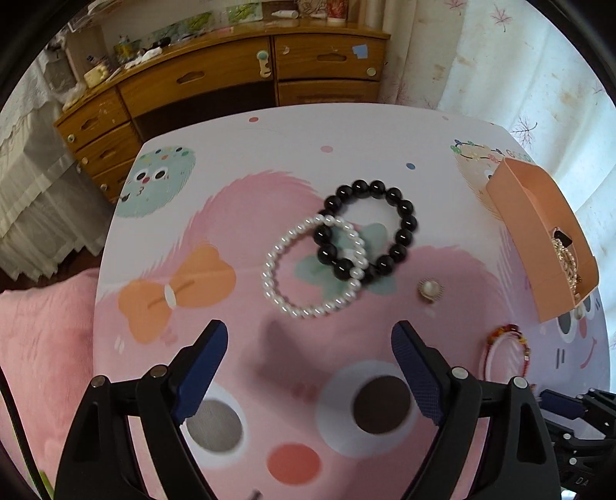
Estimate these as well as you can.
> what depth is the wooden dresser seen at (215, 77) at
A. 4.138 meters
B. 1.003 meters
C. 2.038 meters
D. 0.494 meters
D.
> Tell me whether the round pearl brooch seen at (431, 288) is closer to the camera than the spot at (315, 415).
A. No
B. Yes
A.
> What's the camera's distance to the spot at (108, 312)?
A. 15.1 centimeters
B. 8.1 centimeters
A.
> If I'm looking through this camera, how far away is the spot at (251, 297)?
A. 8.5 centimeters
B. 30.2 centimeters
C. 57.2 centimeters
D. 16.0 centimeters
D.
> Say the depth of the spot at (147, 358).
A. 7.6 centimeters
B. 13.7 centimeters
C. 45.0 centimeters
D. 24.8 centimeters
B.
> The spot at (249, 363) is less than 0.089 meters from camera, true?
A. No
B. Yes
A.
